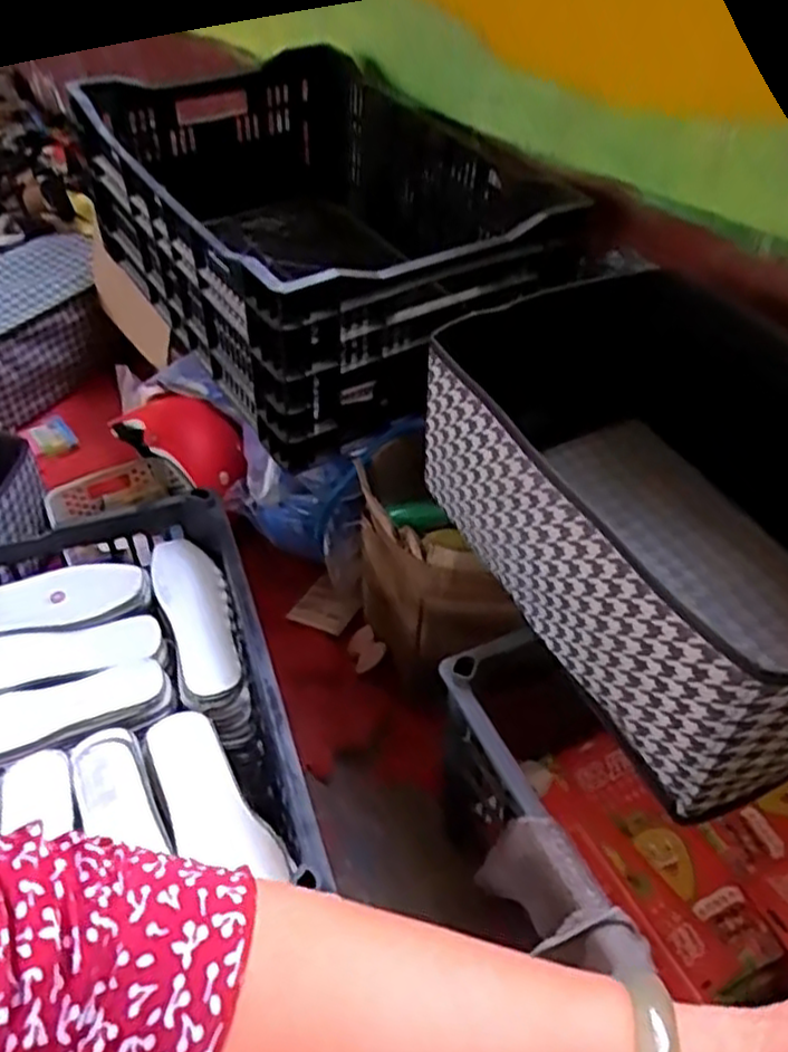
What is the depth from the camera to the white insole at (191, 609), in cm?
79.7
